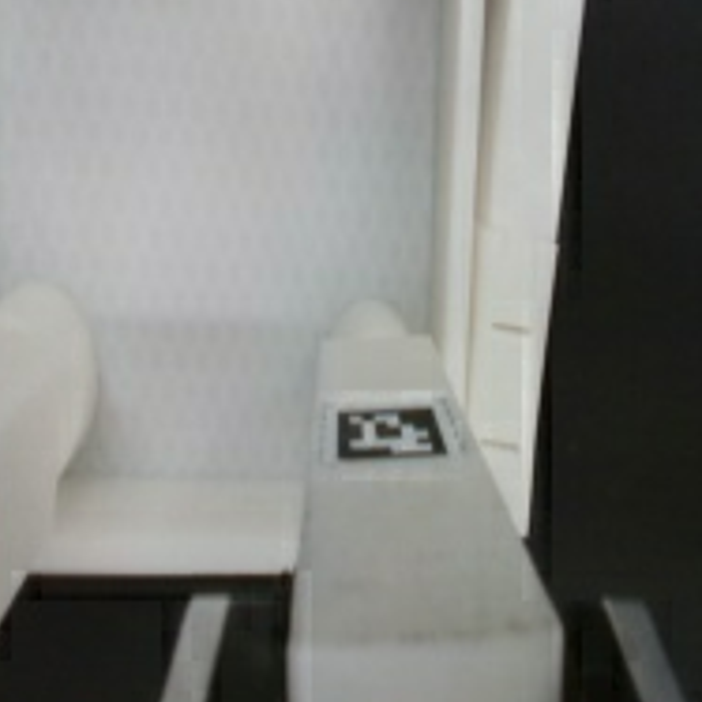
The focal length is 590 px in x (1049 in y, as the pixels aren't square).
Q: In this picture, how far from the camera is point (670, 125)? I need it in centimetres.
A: 19.2
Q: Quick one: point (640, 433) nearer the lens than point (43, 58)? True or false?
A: false
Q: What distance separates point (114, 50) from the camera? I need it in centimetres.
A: 17.9
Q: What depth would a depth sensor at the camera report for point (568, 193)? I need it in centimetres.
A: 19.3
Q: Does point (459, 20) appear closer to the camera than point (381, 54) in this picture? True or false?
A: true
